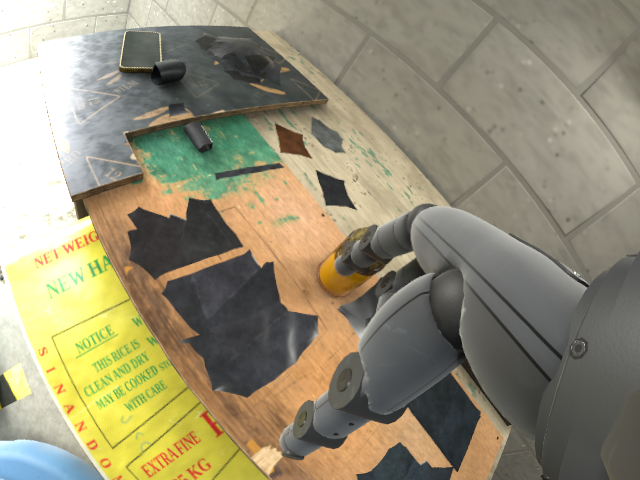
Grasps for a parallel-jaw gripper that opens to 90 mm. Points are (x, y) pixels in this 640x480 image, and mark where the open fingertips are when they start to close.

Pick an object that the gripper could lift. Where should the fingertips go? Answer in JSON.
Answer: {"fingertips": [[183, 142], [210, 136]]}

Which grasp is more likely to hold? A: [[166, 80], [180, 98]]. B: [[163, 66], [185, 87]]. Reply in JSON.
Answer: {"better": "B", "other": "finger_hits_object"}

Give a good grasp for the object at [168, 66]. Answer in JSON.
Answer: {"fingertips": [[146, 81], [191, 74]]}

